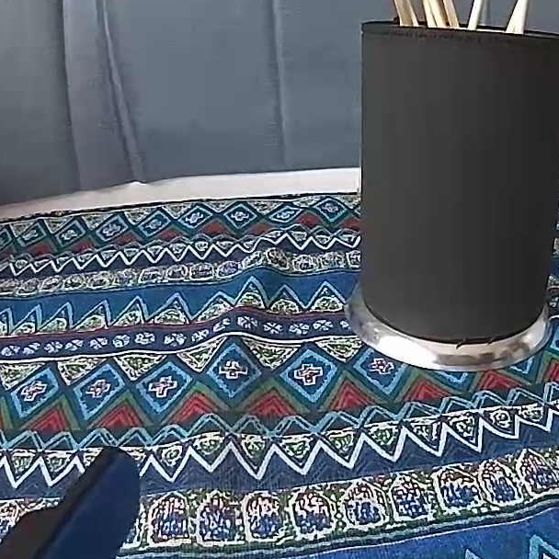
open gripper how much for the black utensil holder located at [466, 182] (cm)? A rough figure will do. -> about 10 cm
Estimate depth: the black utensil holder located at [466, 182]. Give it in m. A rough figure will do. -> about 0.24 m
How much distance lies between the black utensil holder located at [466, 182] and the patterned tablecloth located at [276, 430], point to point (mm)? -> about 137 mm
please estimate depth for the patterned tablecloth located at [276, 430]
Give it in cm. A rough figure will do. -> about 24 cm
